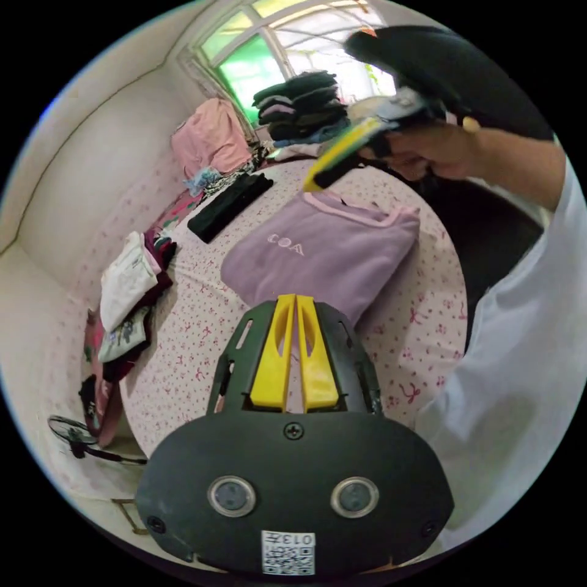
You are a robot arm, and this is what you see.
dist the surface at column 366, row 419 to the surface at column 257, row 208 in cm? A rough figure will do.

62 cm

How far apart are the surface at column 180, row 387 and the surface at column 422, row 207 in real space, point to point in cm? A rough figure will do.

71 cm

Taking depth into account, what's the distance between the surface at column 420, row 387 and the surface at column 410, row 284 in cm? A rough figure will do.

16 cm

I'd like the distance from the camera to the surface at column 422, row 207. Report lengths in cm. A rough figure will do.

31 cm

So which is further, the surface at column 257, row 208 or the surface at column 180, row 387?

the surface at column 257, row 208

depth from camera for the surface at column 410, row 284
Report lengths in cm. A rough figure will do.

25 cm

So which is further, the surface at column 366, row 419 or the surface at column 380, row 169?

the surface at column 380, row 169

